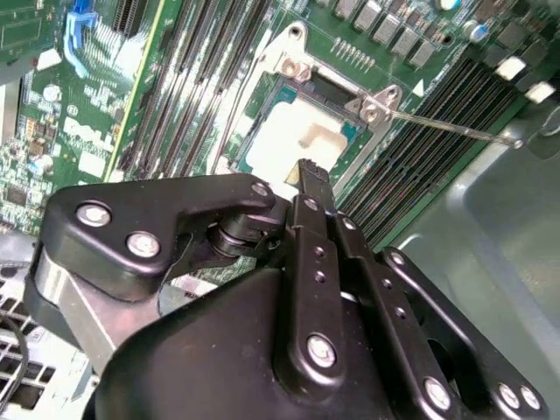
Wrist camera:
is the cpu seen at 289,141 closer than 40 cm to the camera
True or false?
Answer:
true
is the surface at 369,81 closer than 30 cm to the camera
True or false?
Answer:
true
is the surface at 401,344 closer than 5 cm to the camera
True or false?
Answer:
false
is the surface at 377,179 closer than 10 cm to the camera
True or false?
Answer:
false
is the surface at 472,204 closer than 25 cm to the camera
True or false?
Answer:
true
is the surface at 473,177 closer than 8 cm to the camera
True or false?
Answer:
false
